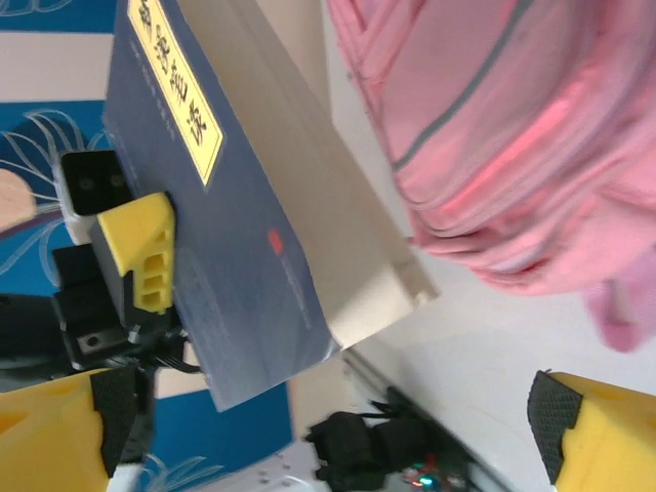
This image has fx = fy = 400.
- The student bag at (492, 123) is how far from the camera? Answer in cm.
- About 24.6 cm from the camera.
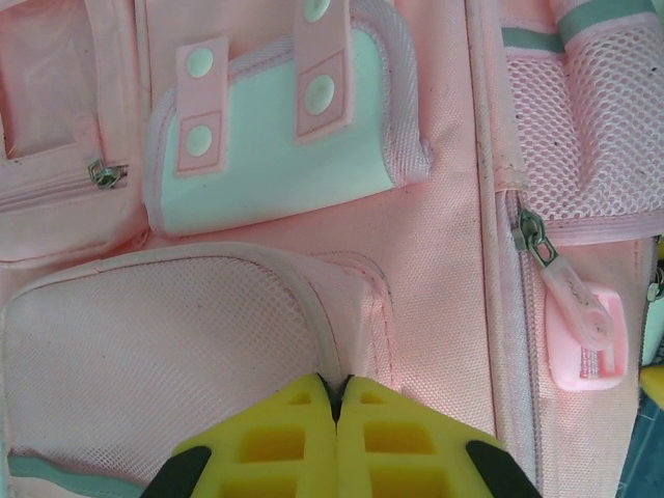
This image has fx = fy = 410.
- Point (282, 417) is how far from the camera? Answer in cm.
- About 7.2 cm from the camera.
